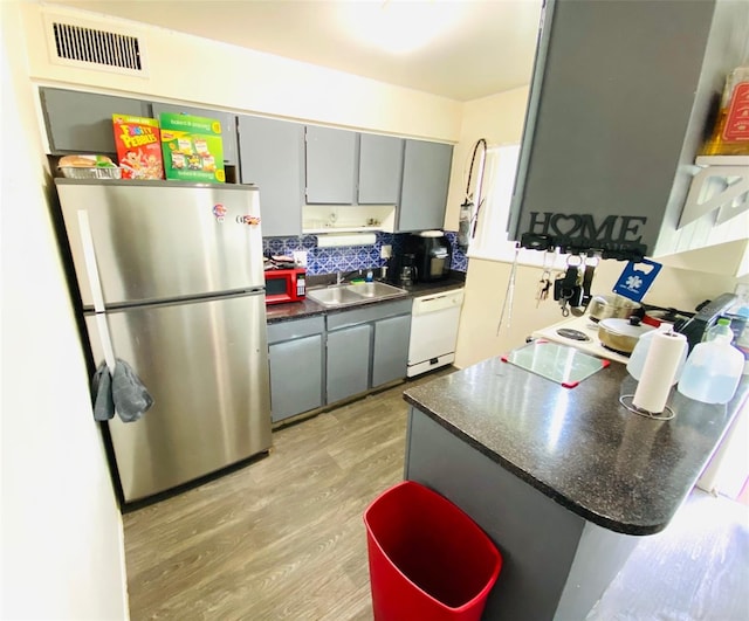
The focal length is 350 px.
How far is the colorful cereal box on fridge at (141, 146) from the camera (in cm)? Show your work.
Endpoints: (138, 116), (138, 179)
Actual span ≈ 30.0 cm
Span in the image = 179 - 116 = 63 px
Depth = focal length * actual span / span in the image = 350 * 30.0 / 63 = 166.7 cm
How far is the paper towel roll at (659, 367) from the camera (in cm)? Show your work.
Endpoints: (672, 330), (647, 413)
Actual span ≈ 27.1 cm
Span in the image = sqrt((672 - 647)^2 + (413 - 330)^2) = 87 px
Depth = focal length * actual span / span in the image = 350 * 27.1 / 87 = 109.0 cm
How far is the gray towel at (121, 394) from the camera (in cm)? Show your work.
Endpoints: (121, 359), (122, 421)
Actual span ≈ 26.8 cm
Span in the image = sqrt((122 - 121)^2 + (421 - 359)^2) = 62 px
Depth = focal length * actual span / span in the image = 350 * 26.8 / 62 = 151.3 cm
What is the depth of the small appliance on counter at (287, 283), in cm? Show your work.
Endpoints: (265, 285), (306, 285)
Actual span ≈ 28.3 cm
Span in the image = 306 - 265 = 41 px
Depth = focal length * actual span / span in the image = 350 * 28.3 / 41 = 241.6 cm
